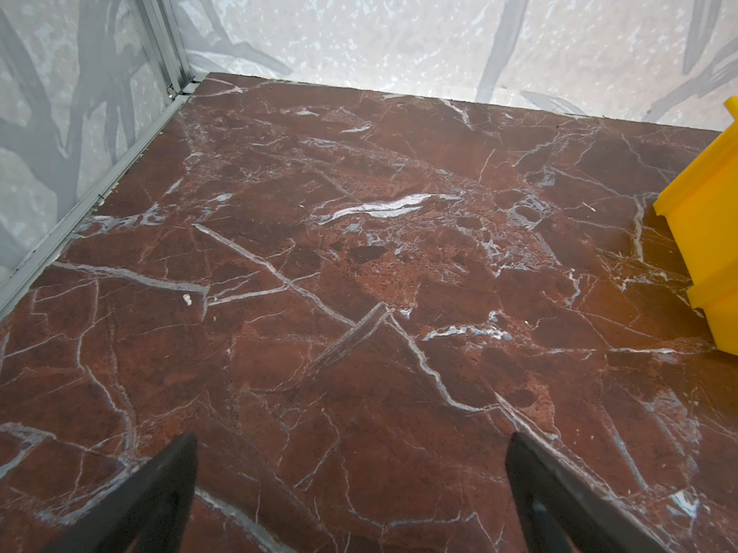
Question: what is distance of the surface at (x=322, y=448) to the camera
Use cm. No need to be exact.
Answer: 15 cm

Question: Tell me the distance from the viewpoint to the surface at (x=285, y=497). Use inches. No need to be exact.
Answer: 6 in

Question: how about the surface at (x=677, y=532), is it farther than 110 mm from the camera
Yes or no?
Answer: yes

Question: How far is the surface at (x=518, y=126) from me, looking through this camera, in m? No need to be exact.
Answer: 0.35 m

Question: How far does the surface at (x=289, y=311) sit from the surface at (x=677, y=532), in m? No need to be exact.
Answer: 0.21 m

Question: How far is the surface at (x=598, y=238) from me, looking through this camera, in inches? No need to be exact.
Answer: 10 in

